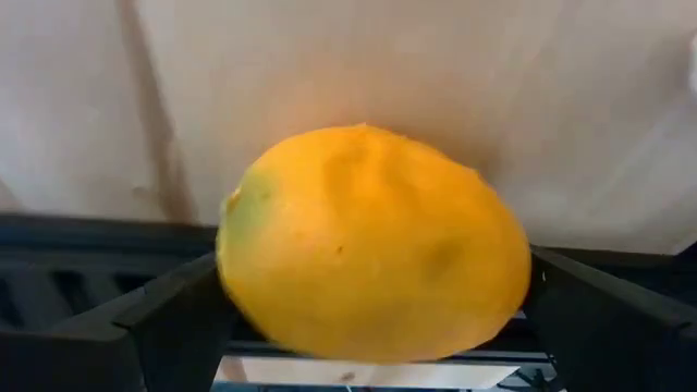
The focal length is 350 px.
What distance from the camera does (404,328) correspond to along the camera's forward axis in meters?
0.08

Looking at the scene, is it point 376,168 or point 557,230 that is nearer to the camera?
point 376,168

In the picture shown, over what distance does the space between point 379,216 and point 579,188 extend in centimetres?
8.5

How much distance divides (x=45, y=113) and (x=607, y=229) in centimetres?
18.7

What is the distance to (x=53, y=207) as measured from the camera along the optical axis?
4.63 inches

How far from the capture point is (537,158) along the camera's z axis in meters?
0.11

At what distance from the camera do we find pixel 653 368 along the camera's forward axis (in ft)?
0.20

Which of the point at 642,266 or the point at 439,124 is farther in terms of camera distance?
the point at 642,266

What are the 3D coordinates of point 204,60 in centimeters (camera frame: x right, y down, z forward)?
(-3.4, -3.2, 8.2)

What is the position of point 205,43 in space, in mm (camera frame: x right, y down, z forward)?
(-33, -35, 79)

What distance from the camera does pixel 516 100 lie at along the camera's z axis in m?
0.09

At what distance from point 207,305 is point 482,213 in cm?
6.7

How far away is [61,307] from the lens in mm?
118

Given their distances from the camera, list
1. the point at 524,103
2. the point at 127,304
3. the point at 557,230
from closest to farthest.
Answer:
the point at 127,304
the point at 524,103
the point at 557,230

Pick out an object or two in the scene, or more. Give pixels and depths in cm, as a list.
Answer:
- orange-yellow lemon (370, 245): 7.2 cm

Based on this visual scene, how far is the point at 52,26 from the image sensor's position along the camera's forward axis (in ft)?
0.25

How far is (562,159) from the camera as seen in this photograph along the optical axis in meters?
0.11

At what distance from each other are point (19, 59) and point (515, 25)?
0.372 feet
